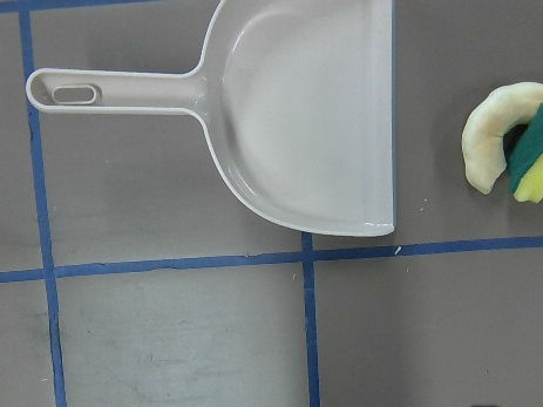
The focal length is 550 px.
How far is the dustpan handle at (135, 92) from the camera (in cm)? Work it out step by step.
Real span ≈ 13.2 cm
Edge pixels: (26, 89), (204, 94)
Span in pixels = √((204 - 26)² + (94 - 89)²) = 178 px
Distance from the camera = focal length · real span / span in pixels = 550 · 13.2 / 178 = 40.8 cm
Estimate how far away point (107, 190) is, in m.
0.49
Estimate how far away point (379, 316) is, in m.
0.50
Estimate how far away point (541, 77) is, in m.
0.48
